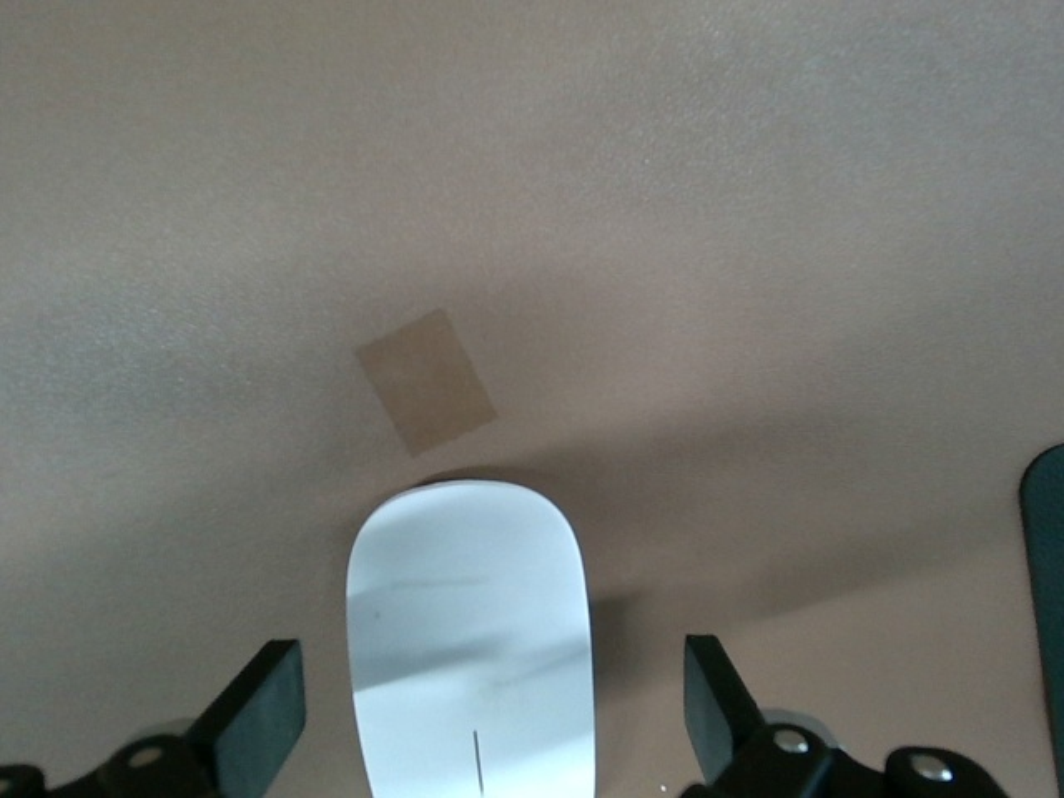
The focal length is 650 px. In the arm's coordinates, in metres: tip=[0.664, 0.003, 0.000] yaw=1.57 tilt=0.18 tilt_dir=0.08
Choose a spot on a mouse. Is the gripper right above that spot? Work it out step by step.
Mouse: pixel (472, 642)
Going straight down, the gripper lands at: (496, 649)
Gap right in the picture ≈ -0.005 m
Gap up in the picture ≈ 0.008 m
Picture right, in the arm's axes = (cos(yaw), sin(yaw)) = (cos(1.57), sin(1.57)) = (0.001, 1.000)
Picture up, in the arm's axes = (-sin(yaw), cos(yaw)) = (-1.000, 0.001)
Move = gap right × picture right + gap up × picture up = -0.005 × (0.001, 1.000) + 0.008 × (-1.000, 0.001) = (-0.008, -0.005) m
New position = tip + move = (0.664, 0.003) + (-0.008, -0.005) = (0.656, -0.002) m
Length of the move = √((-0.008)² + (-0.005)²) = 0.009 m
Lined up (within 0.02 m)? 0.009 < 0.02, so yes
